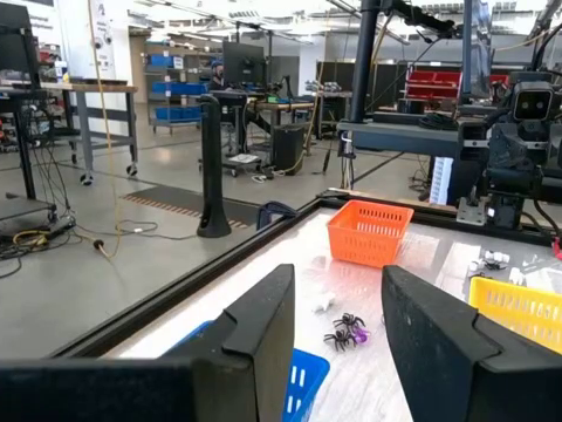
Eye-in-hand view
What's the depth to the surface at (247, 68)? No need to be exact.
Maybe 185 in.
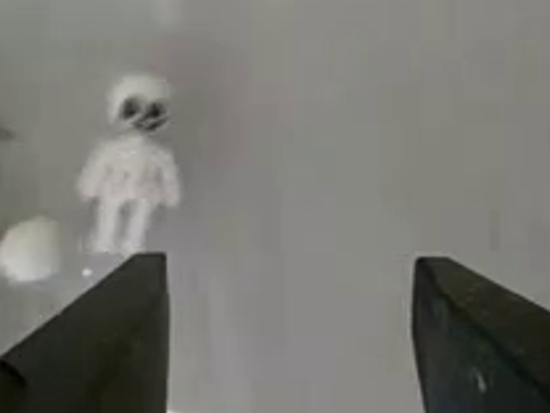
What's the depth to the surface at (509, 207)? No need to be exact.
Maybe 8 in.
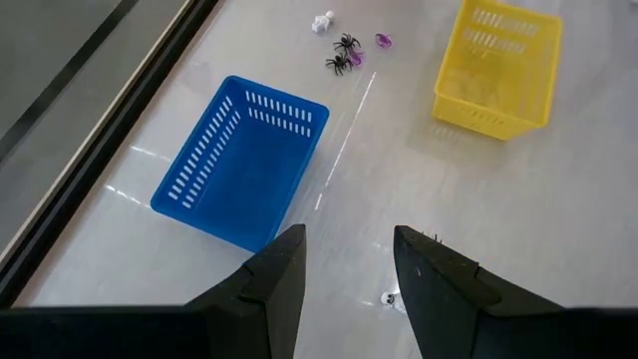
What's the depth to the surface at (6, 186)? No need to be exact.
Maybe 48 in.
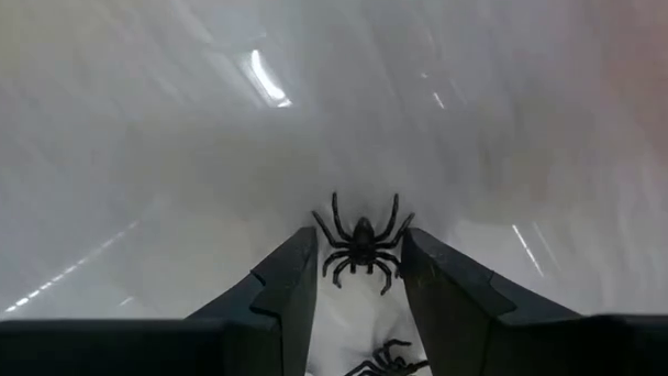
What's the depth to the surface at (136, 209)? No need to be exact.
Maybe 4 in.
